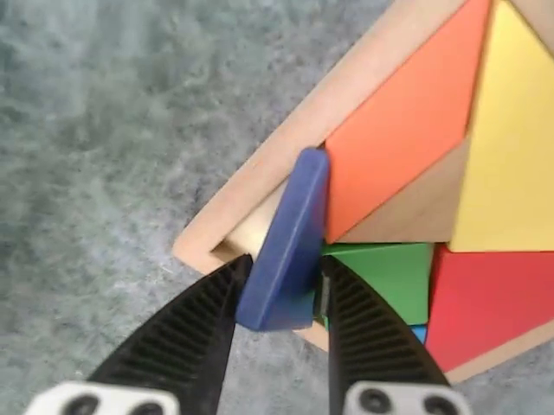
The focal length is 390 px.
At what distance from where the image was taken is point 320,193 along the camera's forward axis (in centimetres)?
10.6

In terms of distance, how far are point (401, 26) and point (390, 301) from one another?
0.086m

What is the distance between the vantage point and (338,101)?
0.099m

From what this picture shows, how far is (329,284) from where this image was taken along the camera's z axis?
4.44 inches

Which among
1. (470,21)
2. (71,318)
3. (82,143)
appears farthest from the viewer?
(71,318)

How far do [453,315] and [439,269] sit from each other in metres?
0.022

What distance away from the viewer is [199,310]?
99 millimetres

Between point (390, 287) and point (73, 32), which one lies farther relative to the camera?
point (390, 287)

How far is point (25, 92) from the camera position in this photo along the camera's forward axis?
11.1cm

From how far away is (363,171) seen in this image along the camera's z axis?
109 mm

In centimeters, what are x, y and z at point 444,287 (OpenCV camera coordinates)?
(5.6, 2.7, 12.8)

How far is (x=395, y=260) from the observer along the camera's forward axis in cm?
12.3

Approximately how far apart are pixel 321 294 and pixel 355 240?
0.020 m

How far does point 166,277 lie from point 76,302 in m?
0.041

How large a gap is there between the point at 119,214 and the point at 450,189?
103 mm

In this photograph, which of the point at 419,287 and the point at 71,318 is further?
the point at 71,318

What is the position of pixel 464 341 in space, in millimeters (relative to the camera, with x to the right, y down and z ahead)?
(69, 50, 142)

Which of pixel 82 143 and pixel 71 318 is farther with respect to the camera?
pixel 71 318

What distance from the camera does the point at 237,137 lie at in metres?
0.114

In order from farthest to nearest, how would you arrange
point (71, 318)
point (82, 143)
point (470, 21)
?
point (71, 318), point (82, 143), point (470, 21)

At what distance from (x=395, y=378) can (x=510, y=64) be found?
0.075m

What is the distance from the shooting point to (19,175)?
4.94 inches

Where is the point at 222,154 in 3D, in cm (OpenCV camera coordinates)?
(-1.5, -1.4, 11.7)
